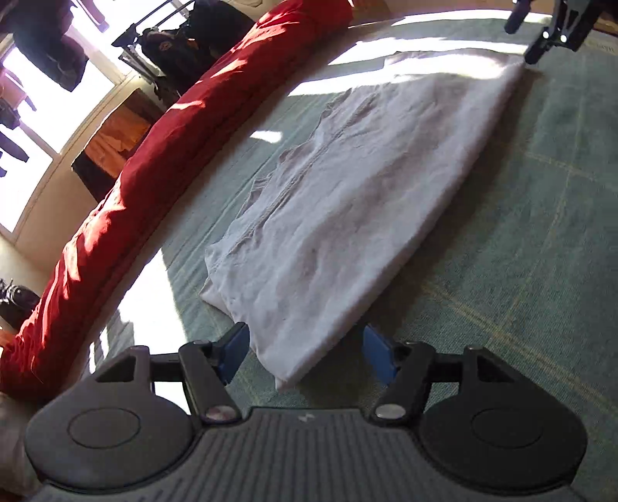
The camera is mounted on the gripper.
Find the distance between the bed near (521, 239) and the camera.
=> 6.2 in
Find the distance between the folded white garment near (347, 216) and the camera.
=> 10.7 in
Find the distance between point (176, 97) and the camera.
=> 56.7 in
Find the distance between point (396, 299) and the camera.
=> 7.8 in
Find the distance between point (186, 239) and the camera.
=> 18.7 in
